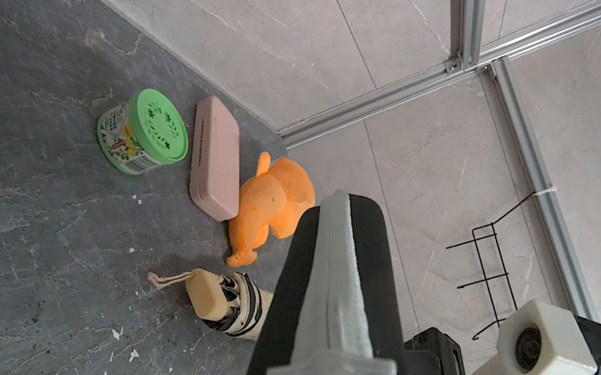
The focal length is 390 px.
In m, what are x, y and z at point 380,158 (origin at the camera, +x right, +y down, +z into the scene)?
(0.180, -0.058, 0.860)

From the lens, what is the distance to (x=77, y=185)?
1.123ft

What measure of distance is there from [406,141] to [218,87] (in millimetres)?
407

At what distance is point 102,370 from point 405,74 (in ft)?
2.390

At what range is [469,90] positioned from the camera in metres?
0.812

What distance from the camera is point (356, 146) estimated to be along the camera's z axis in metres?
0.888

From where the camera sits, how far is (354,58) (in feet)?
2.353

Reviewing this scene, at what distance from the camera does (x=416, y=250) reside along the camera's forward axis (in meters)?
0.790

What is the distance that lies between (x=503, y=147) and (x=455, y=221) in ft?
0.545

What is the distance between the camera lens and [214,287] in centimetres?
40.5

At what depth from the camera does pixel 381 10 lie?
2.038 feet

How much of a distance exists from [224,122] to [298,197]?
0.150 m

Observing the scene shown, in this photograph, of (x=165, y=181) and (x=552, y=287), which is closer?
(x=165, y=181)

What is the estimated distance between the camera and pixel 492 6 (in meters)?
0.673

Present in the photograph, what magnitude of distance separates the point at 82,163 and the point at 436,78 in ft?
2.260

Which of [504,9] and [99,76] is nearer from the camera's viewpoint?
[99,76]

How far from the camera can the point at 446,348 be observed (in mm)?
210

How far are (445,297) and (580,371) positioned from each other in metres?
0.655

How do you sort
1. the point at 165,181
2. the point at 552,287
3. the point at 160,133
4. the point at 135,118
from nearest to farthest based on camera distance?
the point at 135,118 < the point at 160,133 < the point at 165,181 < the point at 552,287

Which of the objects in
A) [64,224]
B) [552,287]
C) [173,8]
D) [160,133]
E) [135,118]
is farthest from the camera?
[552,287]

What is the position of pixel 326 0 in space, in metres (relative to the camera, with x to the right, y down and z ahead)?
(0.038, -0.244, 0.573)

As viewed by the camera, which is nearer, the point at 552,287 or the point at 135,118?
the point at 135,118

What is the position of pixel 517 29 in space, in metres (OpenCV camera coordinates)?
(0.420, -0.283, 0.753)
